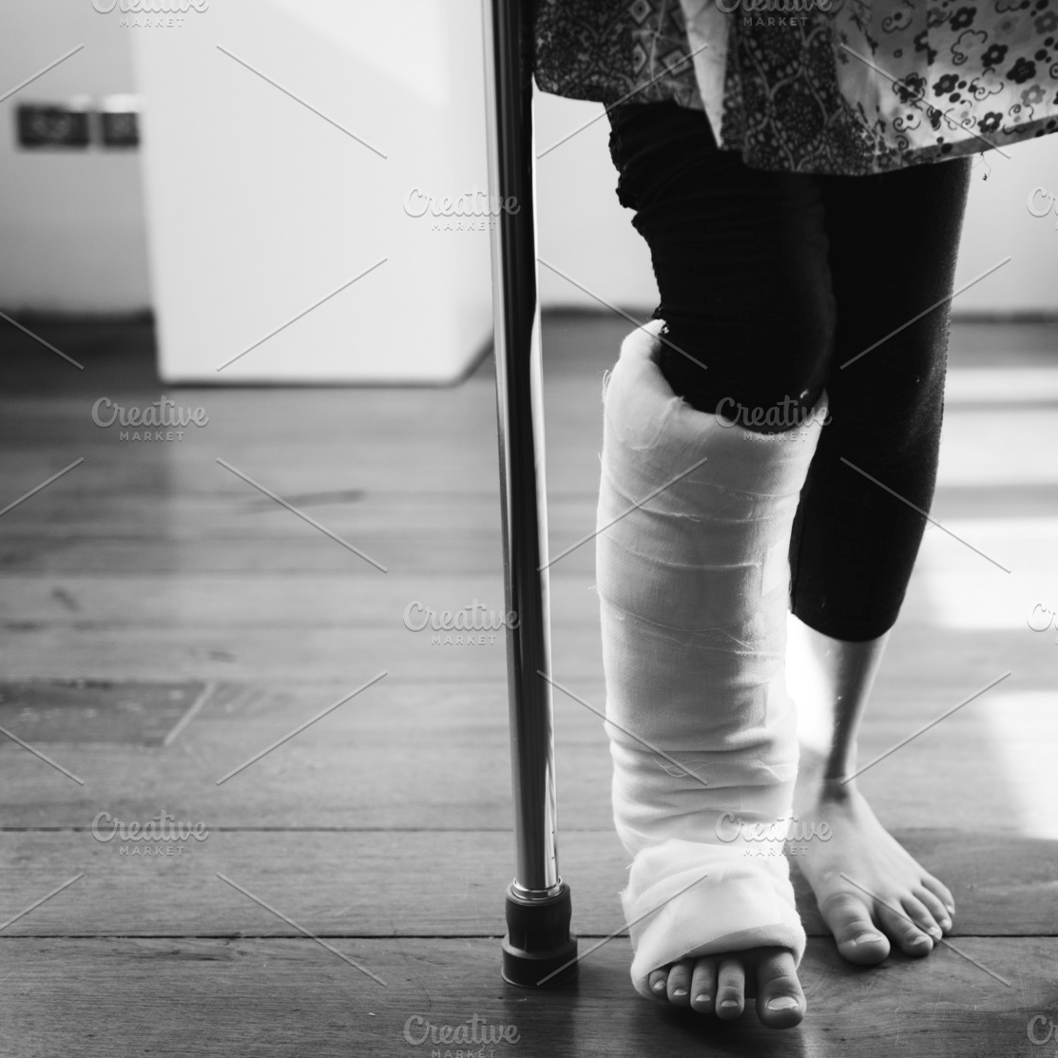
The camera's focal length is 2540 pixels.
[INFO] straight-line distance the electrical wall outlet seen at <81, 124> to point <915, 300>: 189 cm
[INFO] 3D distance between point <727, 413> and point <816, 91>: 13 cm
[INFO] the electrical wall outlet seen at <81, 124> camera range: 276 cm
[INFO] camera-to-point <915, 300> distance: 107 cm
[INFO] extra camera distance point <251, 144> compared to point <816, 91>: 141 cm
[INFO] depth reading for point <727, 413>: 101 cm
